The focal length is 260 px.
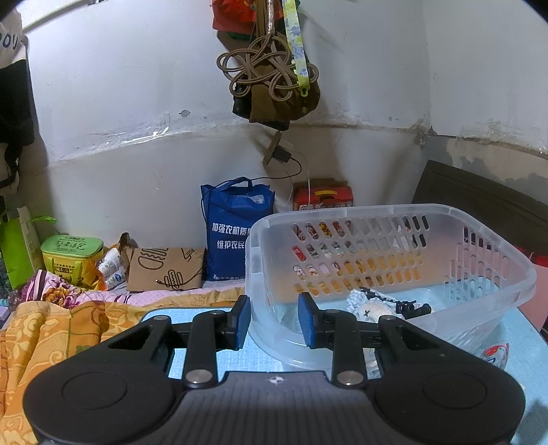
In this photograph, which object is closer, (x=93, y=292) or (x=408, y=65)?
(x=93, y=292)

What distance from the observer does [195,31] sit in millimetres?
654

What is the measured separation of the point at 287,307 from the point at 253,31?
0.79 metres

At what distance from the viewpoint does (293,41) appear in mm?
552

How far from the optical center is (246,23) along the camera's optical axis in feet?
1.91

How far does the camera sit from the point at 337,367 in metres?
0.07

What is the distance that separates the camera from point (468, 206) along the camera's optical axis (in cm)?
86.1

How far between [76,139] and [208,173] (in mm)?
560

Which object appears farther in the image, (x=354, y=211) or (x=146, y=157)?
(x=146, y=157)

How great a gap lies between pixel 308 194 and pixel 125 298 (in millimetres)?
788

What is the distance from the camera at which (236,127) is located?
0.86 meters

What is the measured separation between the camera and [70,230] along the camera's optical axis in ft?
2.68

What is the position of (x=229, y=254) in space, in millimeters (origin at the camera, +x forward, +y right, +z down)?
(902, -158, 43)

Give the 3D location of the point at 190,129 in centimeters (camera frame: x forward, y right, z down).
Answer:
(81.7, -30.0, -40.5)

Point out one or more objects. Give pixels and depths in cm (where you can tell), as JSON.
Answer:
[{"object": "light blue table", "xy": [534, 345]}, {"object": "red box", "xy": [322, 200], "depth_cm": 103.0}, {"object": "blue bag", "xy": [233, 232], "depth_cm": 87.3}, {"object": "clear slotted plastic basket", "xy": [394, 212]}, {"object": "green tin", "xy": [71, 253], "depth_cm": 72.5}]

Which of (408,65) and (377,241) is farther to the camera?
(408,65)

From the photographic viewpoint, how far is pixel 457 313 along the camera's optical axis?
12.4cm

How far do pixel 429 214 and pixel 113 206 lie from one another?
3.267 feet
